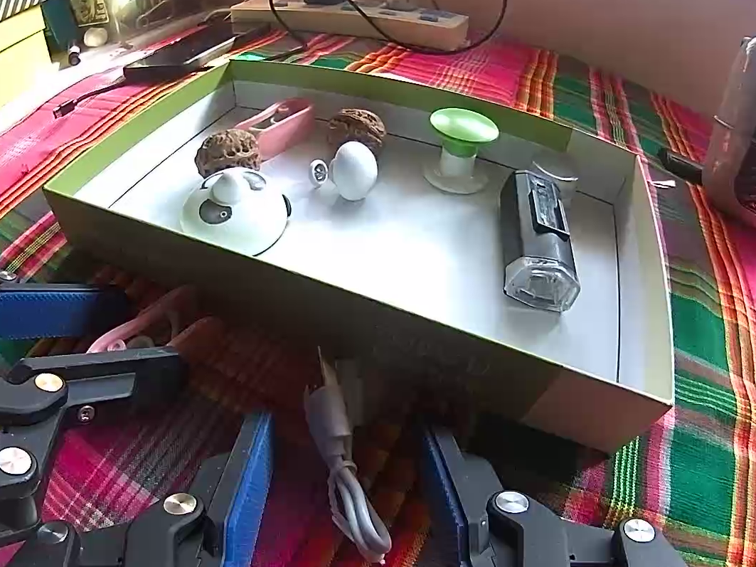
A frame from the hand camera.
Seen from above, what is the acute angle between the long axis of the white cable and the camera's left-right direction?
~70 degrees
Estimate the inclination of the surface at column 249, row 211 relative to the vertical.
~52 degrees
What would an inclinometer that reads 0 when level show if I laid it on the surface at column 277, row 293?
~88 degrees
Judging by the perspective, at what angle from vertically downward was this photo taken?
~42 degrees
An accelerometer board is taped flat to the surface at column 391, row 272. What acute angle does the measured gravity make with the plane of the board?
~89 degrees
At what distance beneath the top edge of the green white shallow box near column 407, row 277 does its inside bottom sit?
~3.5 centimetres
